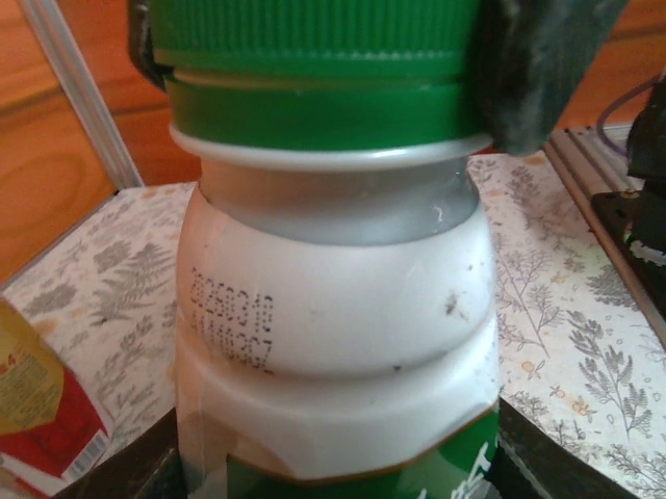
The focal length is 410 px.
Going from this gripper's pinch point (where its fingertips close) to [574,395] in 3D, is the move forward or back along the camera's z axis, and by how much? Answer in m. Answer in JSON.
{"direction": "forward", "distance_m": 0.179}

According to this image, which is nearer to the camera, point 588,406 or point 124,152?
point 588,406

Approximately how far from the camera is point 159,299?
0.45 m

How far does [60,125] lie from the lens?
0.67m

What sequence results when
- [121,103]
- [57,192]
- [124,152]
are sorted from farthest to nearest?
1. [124,152]
2. [121,103]
3. [57,192]

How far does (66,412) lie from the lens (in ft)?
0.88

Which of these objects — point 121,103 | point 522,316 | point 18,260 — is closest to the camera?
point 522,316

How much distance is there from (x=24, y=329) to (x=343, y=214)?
283 mm

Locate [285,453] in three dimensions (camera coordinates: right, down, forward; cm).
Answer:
(-0.6, 2.7, 5.4)

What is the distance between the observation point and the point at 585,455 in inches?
9.54

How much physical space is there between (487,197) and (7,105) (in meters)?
0.69

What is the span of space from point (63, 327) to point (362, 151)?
19.58 inches

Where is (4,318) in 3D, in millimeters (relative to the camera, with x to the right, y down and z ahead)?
(-194, 41, 237)

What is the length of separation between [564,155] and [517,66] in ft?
1.95

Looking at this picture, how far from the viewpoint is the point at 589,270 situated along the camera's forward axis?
367 millimetres

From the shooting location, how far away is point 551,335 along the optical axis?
31.8 cm

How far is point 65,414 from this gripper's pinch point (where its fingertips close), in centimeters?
26.2

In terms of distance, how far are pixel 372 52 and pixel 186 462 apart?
63 millimetres

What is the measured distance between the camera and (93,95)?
27.18 inches

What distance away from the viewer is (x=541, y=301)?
34.8 centimetres

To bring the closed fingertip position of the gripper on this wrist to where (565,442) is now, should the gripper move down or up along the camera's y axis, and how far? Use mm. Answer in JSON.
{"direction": "down", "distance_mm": 88}

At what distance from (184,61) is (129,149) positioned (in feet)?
2.66

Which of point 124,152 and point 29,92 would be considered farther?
point 124,152

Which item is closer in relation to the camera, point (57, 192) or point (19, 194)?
point (19, 194)

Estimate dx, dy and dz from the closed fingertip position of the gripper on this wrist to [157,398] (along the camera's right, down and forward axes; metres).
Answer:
(-0.148, 0.092, 0.239)

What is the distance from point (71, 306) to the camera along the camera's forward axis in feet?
1.53

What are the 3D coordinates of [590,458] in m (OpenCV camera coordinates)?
(0.154, 0.126, 0.240)
